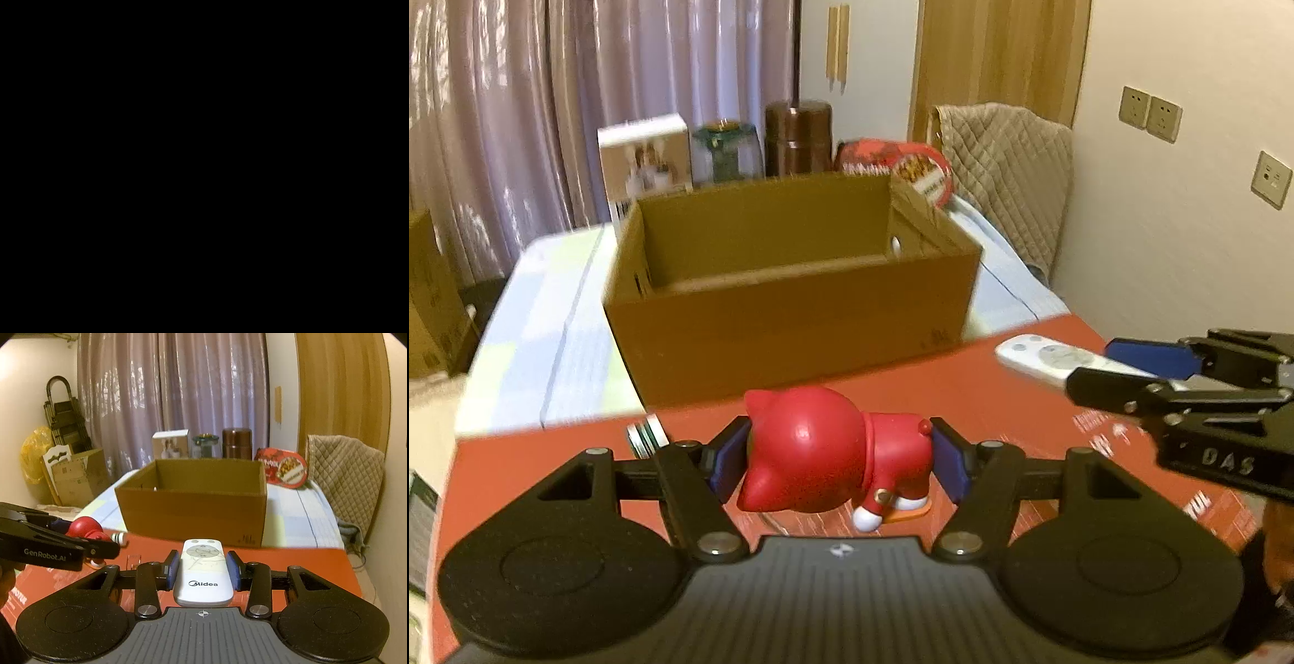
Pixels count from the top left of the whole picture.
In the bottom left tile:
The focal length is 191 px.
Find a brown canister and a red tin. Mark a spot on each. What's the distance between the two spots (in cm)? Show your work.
Brown canister: pixel (237, 443), depth ≈ 62.5 cm
Red tin: pixel (282, 470), depth ≈ 61.8 cm
Difference in the image plane ≈ 18.6 cm
Depth difference = 62.5 − 61.8 = 0.7 cm
Total distance = √(difference in the image plane² + depth difference²) = √(18.6² + 0.7²) = 18.6 cm
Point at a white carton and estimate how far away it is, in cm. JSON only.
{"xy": [171, 448], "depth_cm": 66.0}
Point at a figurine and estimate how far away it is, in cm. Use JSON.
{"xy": [85, 529], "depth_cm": 18.1}
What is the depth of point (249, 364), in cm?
113.4
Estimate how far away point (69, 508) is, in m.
1.165
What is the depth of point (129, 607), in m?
0.279
